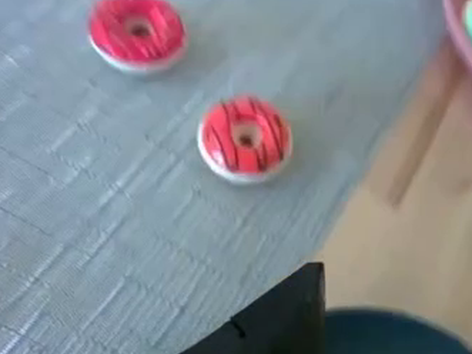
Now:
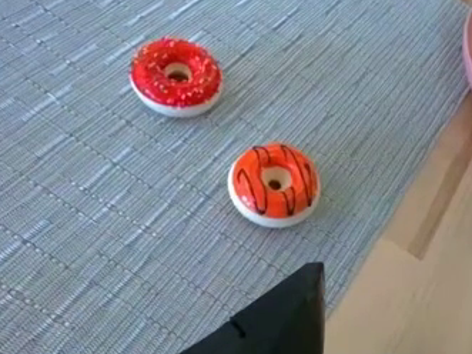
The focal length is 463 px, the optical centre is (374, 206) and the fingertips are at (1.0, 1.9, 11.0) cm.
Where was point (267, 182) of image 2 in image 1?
[237, 138]
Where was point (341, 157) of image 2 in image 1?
[315, 107]
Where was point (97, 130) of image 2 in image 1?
[60, 91]
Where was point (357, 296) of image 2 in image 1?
[335, 246]
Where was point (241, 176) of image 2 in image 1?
[211, 134]
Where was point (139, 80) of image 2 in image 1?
[98, 37]
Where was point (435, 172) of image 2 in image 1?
[411, 121]
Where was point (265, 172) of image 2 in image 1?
[235, 128]
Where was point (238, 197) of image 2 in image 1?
[209, 155]
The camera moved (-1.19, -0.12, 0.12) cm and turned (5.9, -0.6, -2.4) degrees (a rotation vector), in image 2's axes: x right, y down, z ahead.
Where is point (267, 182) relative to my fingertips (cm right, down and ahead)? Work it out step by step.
Same point in image 1: (237, 138)
Lens distortion: small
Without the rotation = (237, 138) rotated by (-5.9, 0.6, 2.4) degrees = (246, 181)
Disparity in x = 246 − 267 = -21 px
Pixels from centre = 246 − 374 = -128 px
Depth = (focal length × move right − pixels from centre × move ahead) ÷ disparity = (463 × (-1.19) − (-128) × 0.12) ÷ (-21) = (-550.97 − (-15.36)) ÷ (-21) = -535.61 ÷ (-21) = 25.5 cm
Right of the camera = (x − centre x) × depth ÷ focal length = (267 − 374) × 25.5 ÷ 463 = -5.9 cm
Down from the camera = (y − centre y) × depth ÷ focal length = (182 − 206) × 25.5 ÷ 463 = -1.3 cm
From the fingertips = (right, down, depth) − fingertips = (-5.9, -1.3, 25.5) − (1.0, 1.9, 11.0) = (-6.9, -3.2, 14.5) cm
Would the fingertips close on that exact spot? no
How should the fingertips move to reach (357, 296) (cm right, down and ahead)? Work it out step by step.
Same point in image 1: (335, 246)
Lens distortion: small
Without the rotation = (335, 246) rotated by (-5.9, 0.6, 2.4) degrees = (337, 293)
Disparity in x = 337 − 357 = -20 px
Pixels from centre = 337 − 374 = -37 px
Depth = (focal length × move right − pixels from centre × move ahead) ÷ disparity = (463 × (-1.19) − (-37) × 0.12) ÷ (-20) = (-550.97 − (-4.44)) ÷ (-20) = -546.53 ÷ (-20) = 27.3 cm
Right of the camera = (x − centre x) × depth ÷ focal length = (357 − 374) × 27.3 ÷ 463 = -1.0 cm
Down from the camera = (y − centre y) × depth ÷ focal length = (296 − 206) × 27.3 ÷ 463 = 5.3 cm
From the fingertips = (right, down, depth) − fingertips = (-1.0, 5.3, 27.3) − (1.0, 1.9, 11.0) = (-2.0, 3.4, 16.3) cm
Would the fingertips close on that exact spot? no
